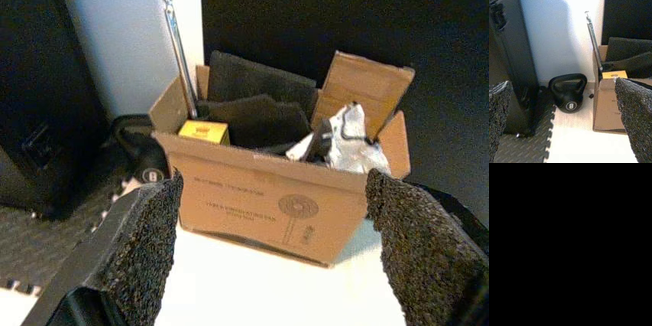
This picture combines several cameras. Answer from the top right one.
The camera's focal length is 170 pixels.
**Question:** Is the black kettlebell at [568, 93]'s width bigger than 9 centimeters? (Y/N)
**Answer:** Y.

**Question:** What's the range from the camera to the tall black case at [503, 40]?
**Answer:** About 53.5 centimeters.

**Question:** Estimate depth: the black kettlebell at [568, 93].
**Answer:** About 89.6 centimeters.

